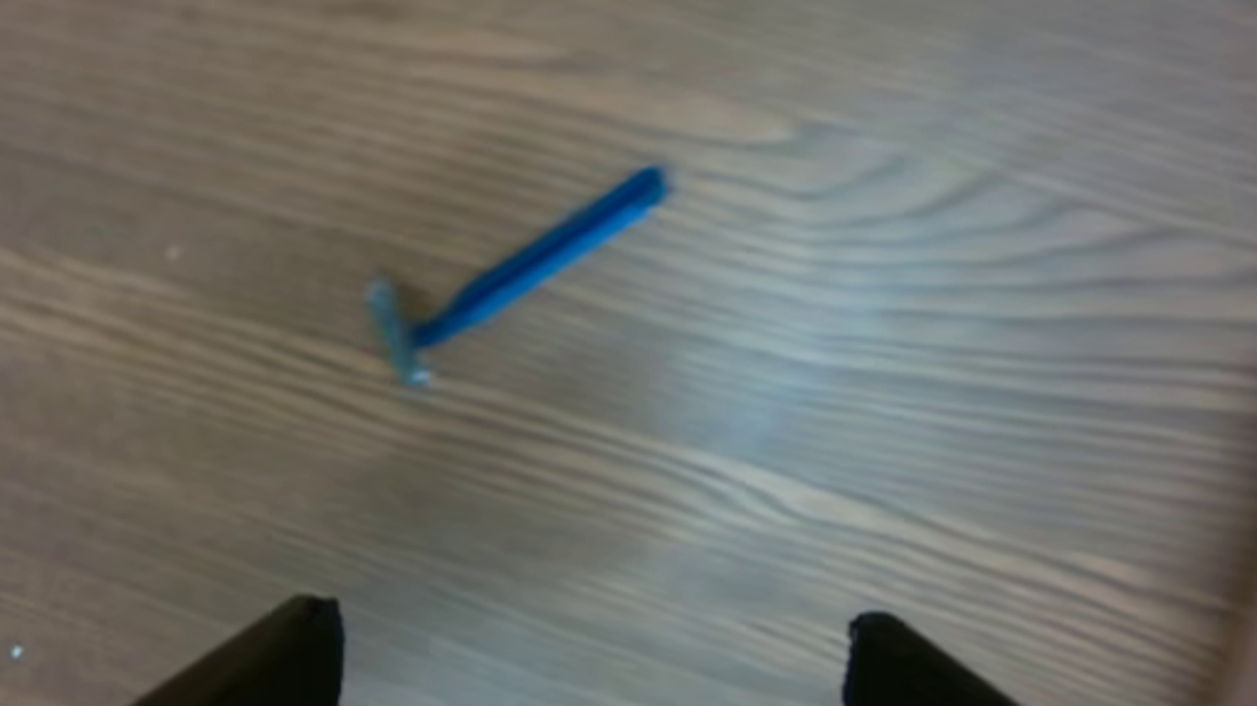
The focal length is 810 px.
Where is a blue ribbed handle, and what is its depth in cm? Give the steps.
Position in the image: (591, 228)
Opposite edges: (416, 342), (664, 179)
Apparent span = √((664 - 416)² + (342 - 179)²) = 297 px
Real span ≈ 10.6 cm
Distance = focal length · real span / apparent span = 810 · 10.6 / 297 = 28.9 cm
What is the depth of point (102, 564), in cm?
30.0
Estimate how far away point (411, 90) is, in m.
0.288
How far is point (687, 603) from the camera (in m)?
0.293
